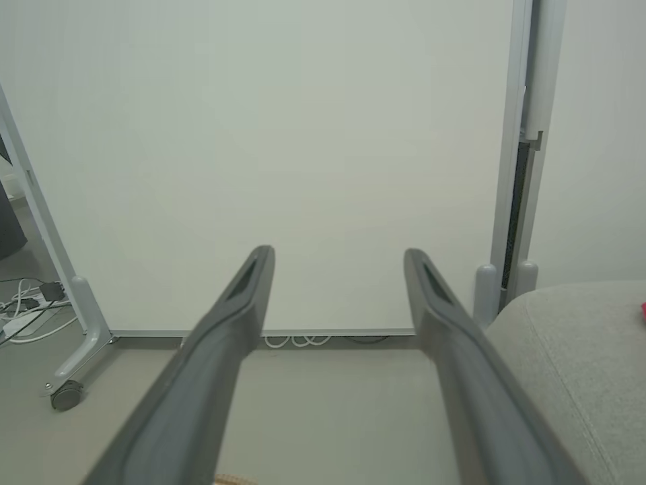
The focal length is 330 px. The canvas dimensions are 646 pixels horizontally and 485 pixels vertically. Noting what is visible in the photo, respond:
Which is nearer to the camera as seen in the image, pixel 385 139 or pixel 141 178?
pixel 385 139

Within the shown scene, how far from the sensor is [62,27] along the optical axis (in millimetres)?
582

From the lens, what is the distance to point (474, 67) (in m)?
0.513

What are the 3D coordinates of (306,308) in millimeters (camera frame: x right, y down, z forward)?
(-37, 152, 763)

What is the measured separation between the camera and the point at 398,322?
74.5 cm

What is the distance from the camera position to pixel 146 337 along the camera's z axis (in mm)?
964

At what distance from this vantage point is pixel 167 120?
626mm

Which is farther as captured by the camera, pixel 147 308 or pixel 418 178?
pixel 147 308

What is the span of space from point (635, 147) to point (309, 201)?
59.2cm

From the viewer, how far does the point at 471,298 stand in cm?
69.1

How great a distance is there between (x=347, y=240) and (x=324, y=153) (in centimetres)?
18.1

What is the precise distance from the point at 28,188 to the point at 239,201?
18.50 inches

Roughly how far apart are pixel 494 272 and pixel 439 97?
0.363 meters

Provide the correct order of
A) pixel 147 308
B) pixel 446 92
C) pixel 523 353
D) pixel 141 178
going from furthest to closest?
pixel 147 308, pixel 141 178, pixel 446 92, pixel 523 353

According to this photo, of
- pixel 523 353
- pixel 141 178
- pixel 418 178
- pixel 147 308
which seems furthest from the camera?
pixel 147 308

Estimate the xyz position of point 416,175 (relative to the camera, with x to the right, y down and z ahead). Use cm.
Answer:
(17.3, -12.4, 60.0)

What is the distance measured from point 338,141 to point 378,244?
0.218m

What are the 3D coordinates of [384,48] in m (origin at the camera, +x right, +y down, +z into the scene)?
(0.100, -0.316, 0.523)

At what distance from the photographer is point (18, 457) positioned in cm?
64.4

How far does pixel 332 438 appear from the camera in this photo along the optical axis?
2.009 feet

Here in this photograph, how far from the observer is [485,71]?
0.513m

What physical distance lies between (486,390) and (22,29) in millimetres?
889
